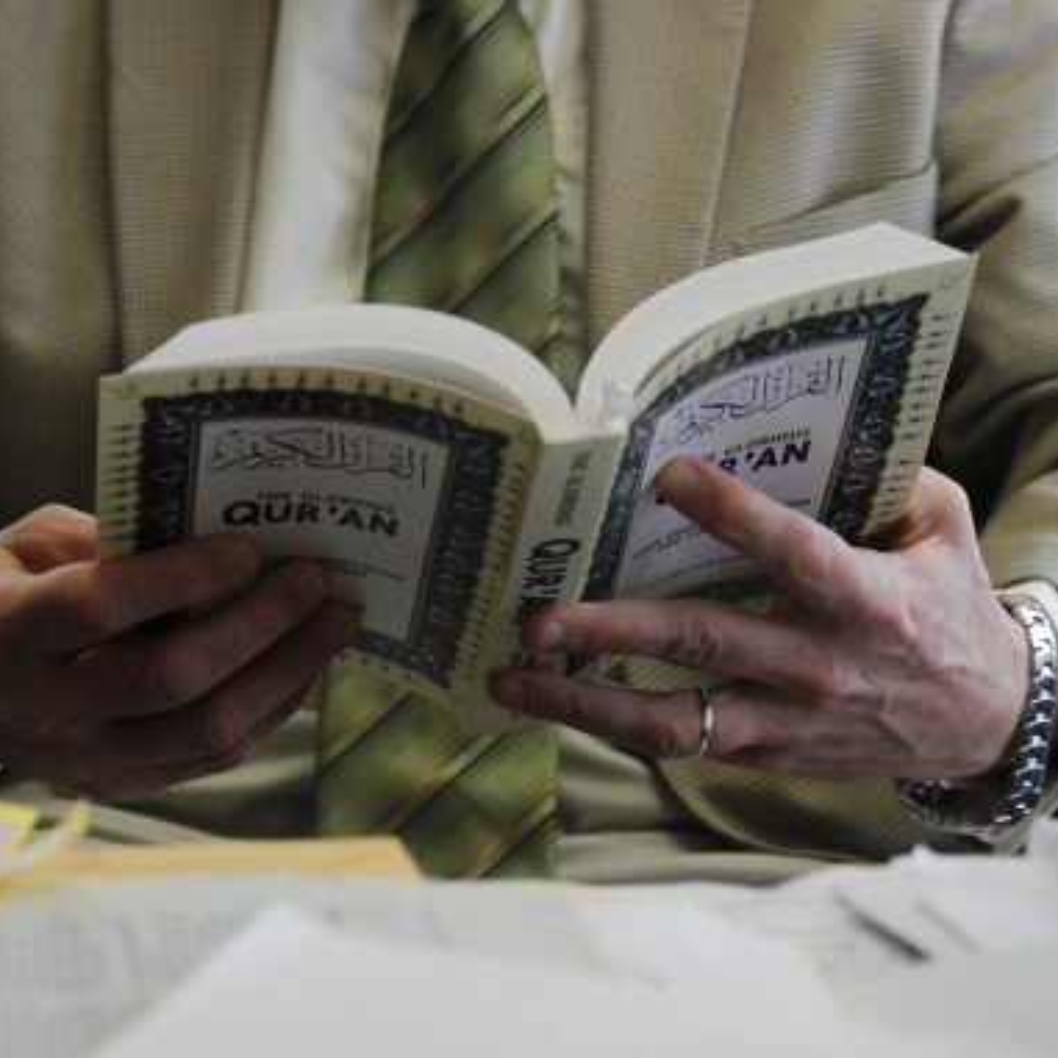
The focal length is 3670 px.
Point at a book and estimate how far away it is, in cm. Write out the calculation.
Position in the image: (531, 459)
Opposite edges: (98, 509), (939, 376)
Span in pixels = √((939 − 98)² + (509 − 376)²) = 851 px
Actual span ≈ 20.9 cm
Distance from the camera = focal length × actual span ÷ span in pixels = 3670 × 20.9 ÷ 851 = 90.1 cm
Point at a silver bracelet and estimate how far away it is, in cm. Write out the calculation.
Position in the image: (1023, 751)
Opposite edges: (967, 834), (1051, 617)
Span in pixels = √((1051 − 967)² + (834 − 617)²) = 233 px
Actual span ≈ 6.4 cm
Distance from the camera = focal length × actual span ÷ span in pixels = 3670 × 6.4 ÷ 233 = 100.8 cm
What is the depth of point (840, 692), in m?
0.971
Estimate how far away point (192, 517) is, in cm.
91.3
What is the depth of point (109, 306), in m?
1.102
